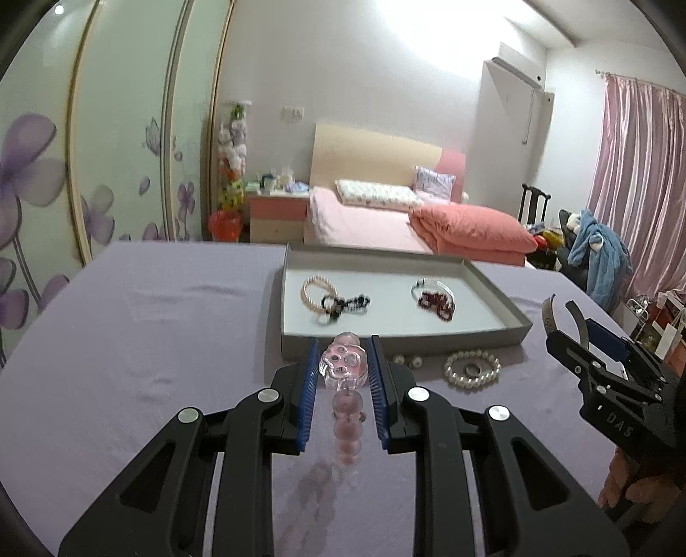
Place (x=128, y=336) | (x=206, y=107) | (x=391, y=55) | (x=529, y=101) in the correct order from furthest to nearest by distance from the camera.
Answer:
(x=529, y=101)
(x=391, y=55)
(x=206, y=107)
(x=128, y=336)

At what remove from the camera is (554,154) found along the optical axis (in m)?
2.06

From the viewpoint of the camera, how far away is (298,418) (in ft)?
0.23

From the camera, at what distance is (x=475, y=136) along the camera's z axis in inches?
85.30

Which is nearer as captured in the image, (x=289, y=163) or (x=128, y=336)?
(x=128, y=336)

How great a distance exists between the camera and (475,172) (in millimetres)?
2359

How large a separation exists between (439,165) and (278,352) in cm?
243.9

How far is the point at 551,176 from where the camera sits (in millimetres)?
2164

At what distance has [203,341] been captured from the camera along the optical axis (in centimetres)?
24.3

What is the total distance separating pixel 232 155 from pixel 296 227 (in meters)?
0.77

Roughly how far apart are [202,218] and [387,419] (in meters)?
2.27

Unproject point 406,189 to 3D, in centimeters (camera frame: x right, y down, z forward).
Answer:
(54.4, -76.3, 215.6)

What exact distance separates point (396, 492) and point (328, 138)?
2.23 metres

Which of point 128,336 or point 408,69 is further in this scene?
point 408,69

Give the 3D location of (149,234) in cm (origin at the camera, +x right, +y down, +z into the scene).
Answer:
(-100.1, -22.7, 109.9)

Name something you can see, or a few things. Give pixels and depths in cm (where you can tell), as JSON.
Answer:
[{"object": "silver bangle", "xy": [446, 288]}, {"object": "bed", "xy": [387, 218], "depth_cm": 171.7}, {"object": "pink bead bracelet", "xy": [344, 369]}, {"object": "tray", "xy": [405, 338], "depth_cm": 24.9}, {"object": "pearl bracelet", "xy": [312, 291]}]

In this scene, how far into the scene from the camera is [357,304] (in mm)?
335

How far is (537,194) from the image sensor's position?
6.931ft
